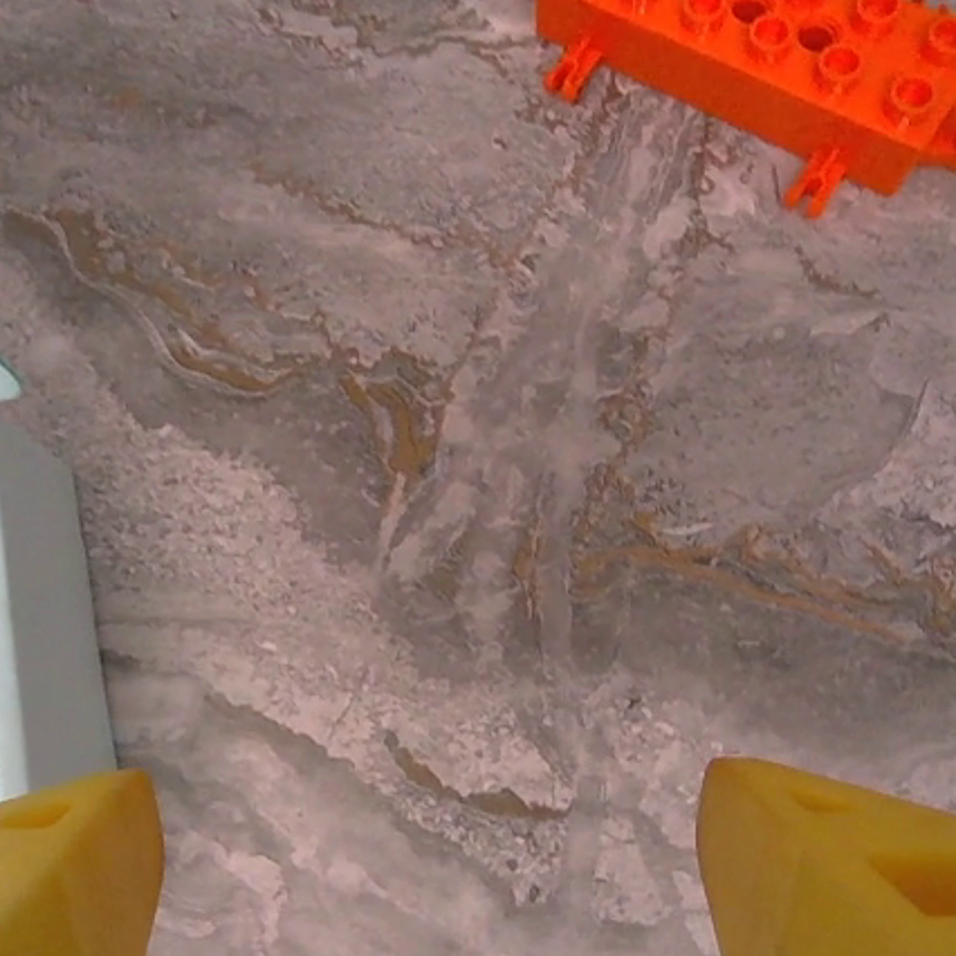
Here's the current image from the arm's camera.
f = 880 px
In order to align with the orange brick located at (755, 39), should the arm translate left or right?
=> That's right.
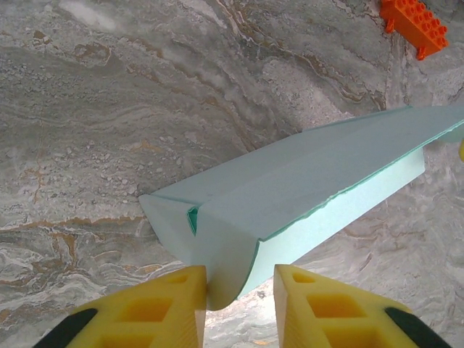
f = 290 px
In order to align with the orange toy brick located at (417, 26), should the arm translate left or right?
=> That's right.
